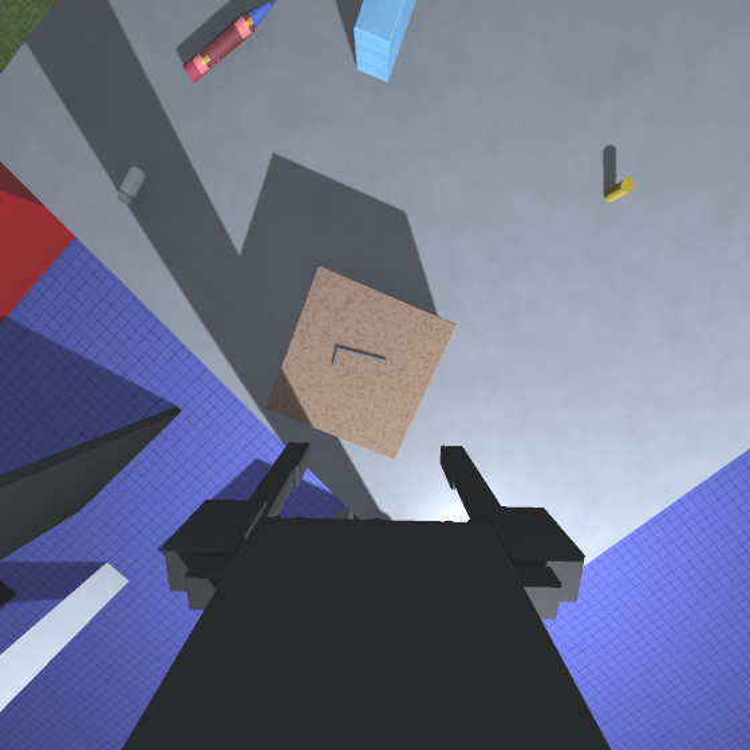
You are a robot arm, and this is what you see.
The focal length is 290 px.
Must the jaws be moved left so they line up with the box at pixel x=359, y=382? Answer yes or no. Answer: yes
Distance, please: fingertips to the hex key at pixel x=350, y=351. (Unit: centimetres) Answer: 22.8 centimetres
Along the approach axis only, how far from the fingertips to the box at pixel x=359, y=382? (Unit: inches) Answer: 8.9 inches
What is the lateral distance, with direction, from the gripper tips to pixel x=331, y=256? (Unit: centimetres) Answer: 6.8 centimetres left
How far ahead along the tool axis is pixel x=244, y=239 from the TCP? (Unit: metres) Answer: 0.326 metres
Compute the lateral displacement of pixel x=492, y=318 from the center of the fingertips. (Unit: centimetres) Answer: 17.4 centimetres right
